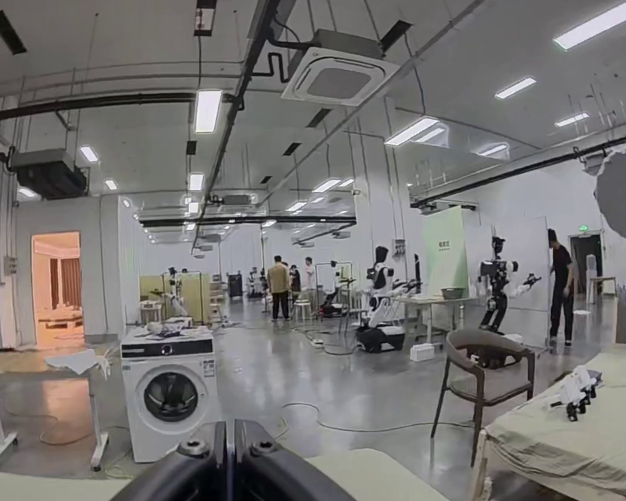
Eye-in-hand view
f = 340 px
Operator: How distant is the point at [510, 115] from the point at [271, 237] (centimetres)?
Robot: About 778.3 centimetres
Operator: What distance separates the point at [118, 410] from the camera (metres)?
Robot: About 2.606 metres
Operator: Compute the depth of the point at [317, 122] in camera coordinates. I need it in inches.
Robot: About 345.3 inches
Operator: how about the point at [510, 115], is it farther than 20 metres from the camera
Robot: No
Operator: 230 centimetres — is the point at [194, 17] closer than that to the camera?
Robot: No
